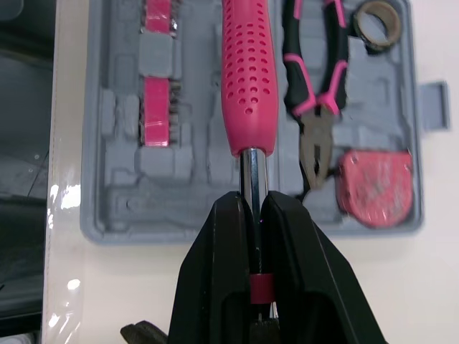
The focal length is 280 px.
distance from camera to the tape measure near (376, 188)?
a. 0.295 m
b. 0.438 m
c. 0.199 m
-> c
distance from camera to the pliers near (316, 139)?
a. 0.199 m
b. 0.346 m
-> a
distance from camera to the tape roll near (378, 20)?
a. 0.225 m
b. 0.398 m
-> a
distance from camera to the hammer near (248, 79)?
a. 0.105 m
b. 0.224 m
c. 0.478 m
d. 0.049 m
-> a
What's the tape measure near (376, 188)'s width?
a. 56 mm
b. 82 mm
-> a
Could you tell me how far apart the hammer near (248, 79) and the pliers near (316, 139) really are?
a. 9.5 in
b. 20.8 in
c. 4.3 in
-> c
